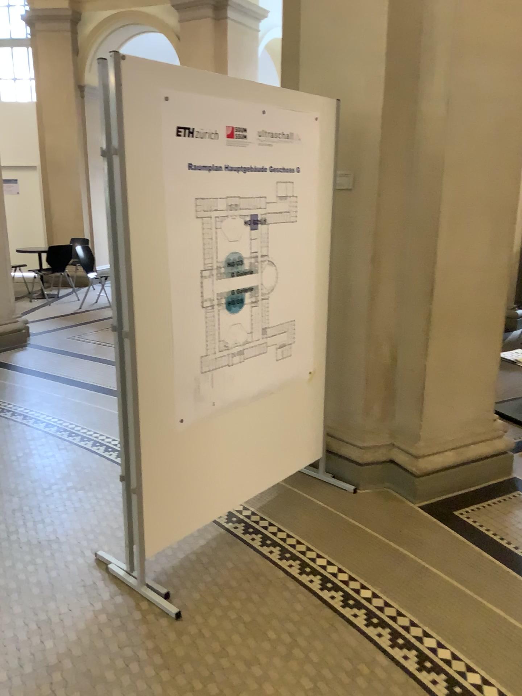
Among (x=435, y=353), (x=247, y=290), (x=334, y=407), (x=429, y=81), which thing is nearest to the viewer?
(x=247, y=290)

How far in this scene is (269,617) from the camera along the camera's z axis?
2.14 m

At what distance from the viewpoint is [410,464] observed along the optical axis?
3029 mm

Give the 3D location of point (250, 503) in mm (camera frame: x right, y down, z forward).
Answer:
(-60, 786, 2891)

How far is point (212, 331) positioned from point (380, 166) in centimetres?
122

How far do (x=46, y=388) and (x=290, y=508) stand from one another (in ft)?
8.56

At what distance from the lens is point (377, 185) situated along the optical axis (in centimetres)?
281

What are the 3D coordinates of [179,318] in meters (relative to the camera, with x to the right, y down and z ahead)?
(-0.31, -0.10, 2.17)

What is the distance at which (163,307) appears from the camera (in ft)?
6.93

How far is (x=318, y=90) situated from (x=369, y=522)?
7.08ft

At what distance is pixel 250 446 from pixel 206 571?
565 mm

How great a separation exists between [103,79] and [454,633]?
225 cm

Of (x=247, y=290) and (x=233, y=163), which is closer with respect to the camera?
(x=233, y=163)

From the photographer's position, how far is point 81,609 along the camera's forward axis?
7.15 feet

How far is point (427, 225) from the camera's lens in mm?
2758

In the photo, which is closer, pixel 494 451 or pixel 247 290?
pixel 247 290

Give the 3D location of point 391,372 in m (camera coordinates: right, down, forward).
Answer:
(0.68, 0.14, 3.04)

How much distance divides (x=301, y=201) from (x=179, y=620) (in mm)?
1794

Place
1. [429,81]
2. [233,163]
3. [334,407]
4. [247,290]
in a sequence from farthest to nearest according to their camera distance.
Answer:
[334,407], [429,81], [247,290], [233,163]

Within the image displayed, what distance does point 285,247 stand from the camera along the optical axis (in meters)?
2.57

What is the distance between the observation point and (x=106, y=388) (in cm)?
456

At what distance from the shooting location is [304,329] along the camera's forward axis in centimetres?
281

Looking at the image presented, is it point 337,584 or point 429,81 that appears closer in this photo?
point 337,584
